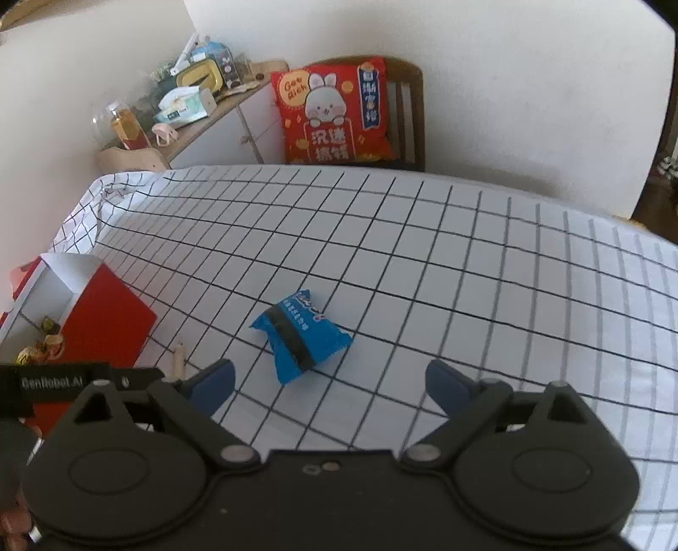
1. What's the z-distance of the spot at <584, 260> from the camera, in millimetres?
257 mm
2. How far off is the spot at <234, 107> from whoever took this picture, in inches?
28.9 in
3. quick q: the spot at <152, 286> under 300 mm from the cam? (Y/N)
N
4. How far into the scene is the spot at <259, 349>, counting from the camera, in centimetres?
28.9 cm
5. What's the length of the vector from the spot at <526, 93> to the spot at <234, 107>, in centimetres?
83.5 cm
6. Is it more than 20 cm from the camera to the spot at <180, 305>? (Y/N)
Y
